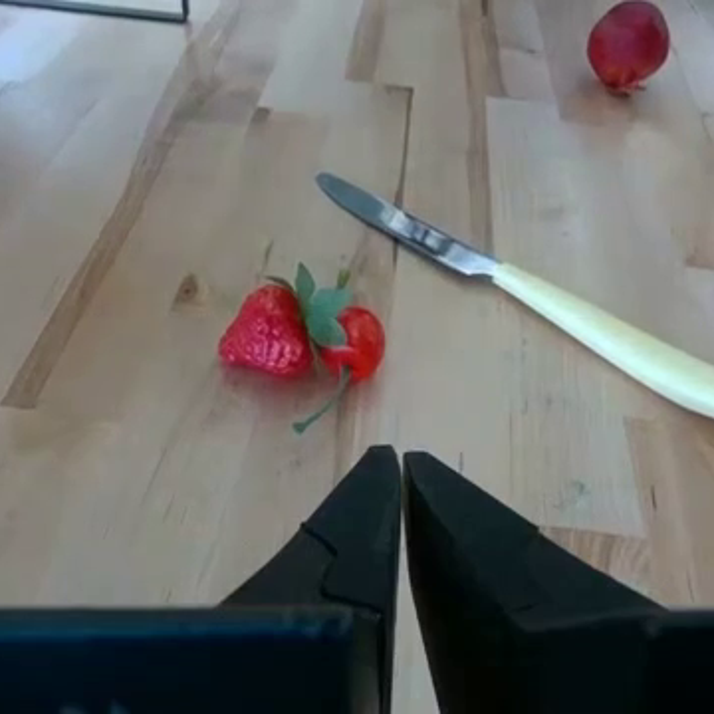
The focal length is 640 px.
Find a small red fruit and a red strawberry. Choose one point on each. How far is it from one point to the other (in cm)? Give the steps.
Small red fruit: at (629, 42), depth ≈ 38.0 cm
Red strawberry: at (264, 344), depth ≈ 22.1 cm
Offset across the image ≈ 27.1 cm
Depth offset = 38.0 − 22.1 = 15.9 cm
Distance = √(offset across the image² + depth offset²) = √(27.1² + 15.9²) = 31.4 cm
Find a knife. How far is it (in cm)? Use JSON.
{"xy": [697, 385], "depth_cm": 23.0}
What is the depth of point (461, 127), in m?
0.362
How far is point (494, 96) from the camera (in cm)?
38.9
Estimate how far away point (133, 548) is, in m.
0.189
